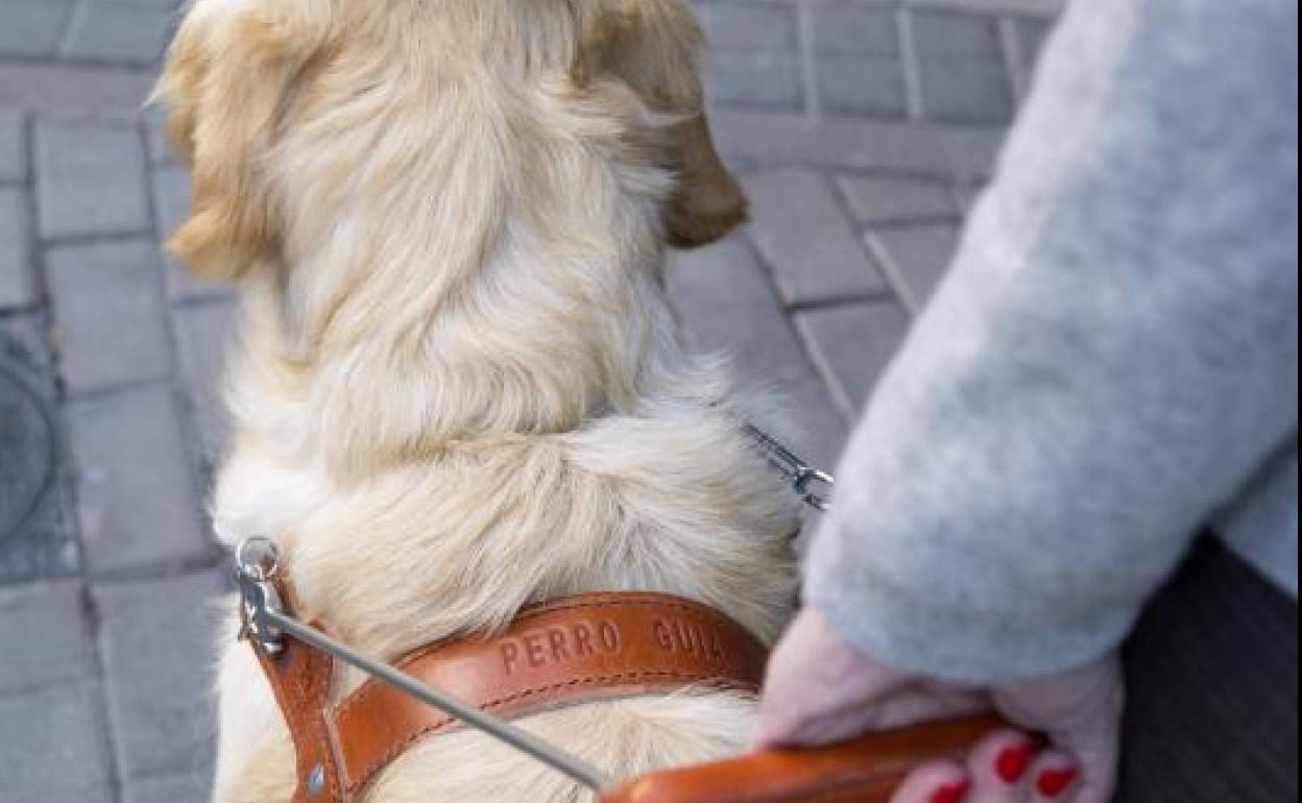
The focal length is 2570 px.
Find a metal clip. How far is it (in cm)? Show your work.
Location: (259, 593)
Edges: (252, 538), (267, 654)
Size in the image = √((267 − 252)² + (654 − 538)²) = 117 px
True size ≈ 5.4 cm
Depth = focal length × true size ÷ size in the image = 2570 × 5.4 ÷ 117 = 118.6 cm
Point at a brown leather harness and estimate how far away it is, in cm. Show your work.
Location: (505, 681)
Edges: (290, 728), (744, 630)
Size in the image = √((744 − 290)² + (728 − 630)²) = 464 px
True size ≈ 20.6 cm
Depth = focal length × true size ÷ size in the image = 2570 × 20.6 ÷ 464 = 114.1 cm
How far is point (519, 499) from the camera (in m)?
1.18
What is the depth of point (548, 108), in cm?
122.1
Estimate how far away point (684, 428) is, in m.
1.24
